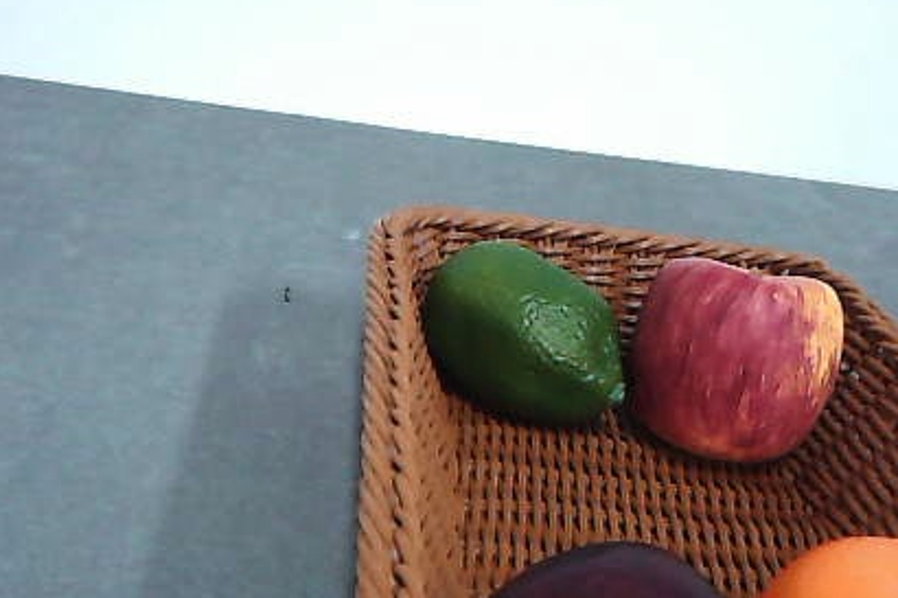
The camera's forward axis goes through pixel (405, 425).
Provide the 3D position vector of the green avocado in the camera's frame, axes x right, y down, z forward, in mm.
[41, -32, 350]
